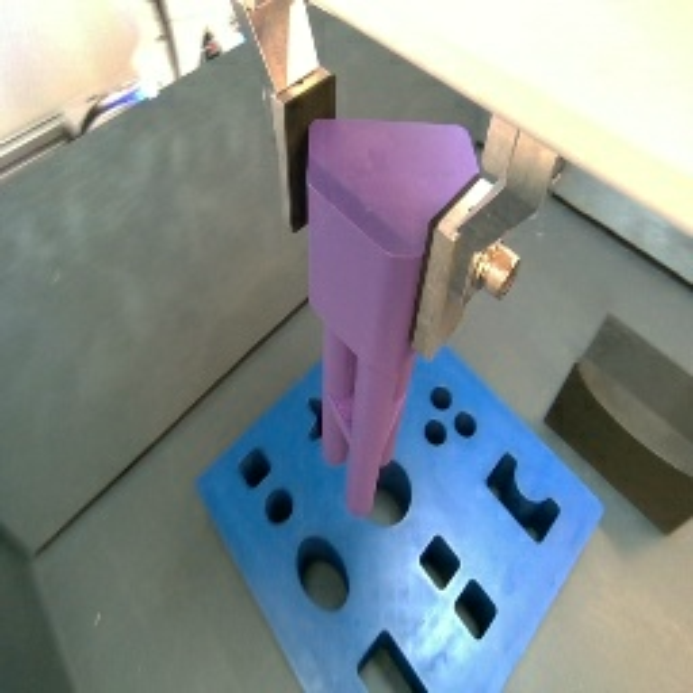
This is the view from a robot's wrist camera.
In camera coordinates, point column 388, row 66 has a depth of 47.8 centimetres.
Point column 209, row 255 lies at roughly 39.4 centimetres from the camera.
Of point column 355, row 461 and point column 521, row 69, the lower depth value goes to point column 521, row 69.
The camera sees point column 523, row 350 at a depth of 44.2 centimetres.
The depth of point column 169, row 572 is 35.2 centimetres.
Point column 458, row 391 sits 36.5 centimetres from the camera.
Taking depth into account, point column 388, row 66 and point column 521, row 69 are 46.2 centimetres apart.
